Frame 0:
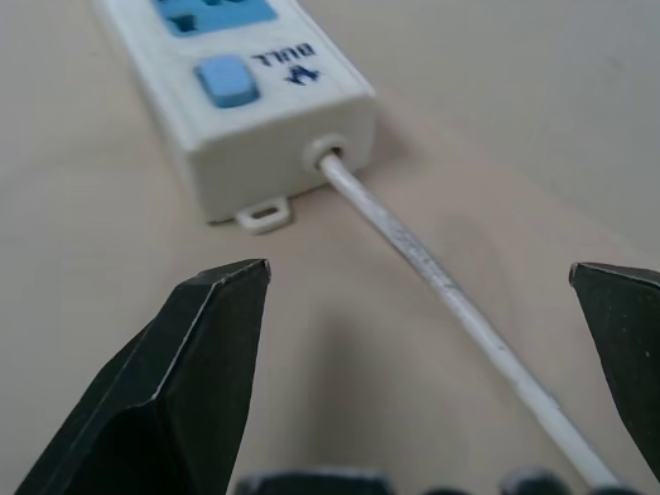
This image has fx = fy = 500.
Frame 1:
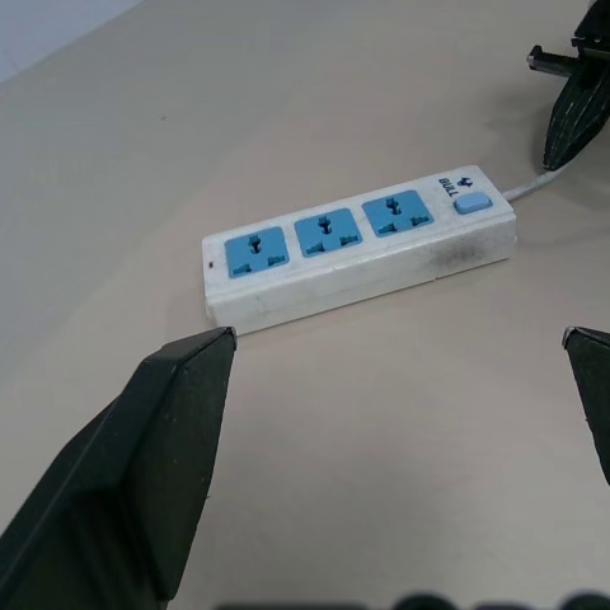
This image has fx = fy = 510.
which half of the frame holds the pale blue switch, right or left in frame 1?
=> right
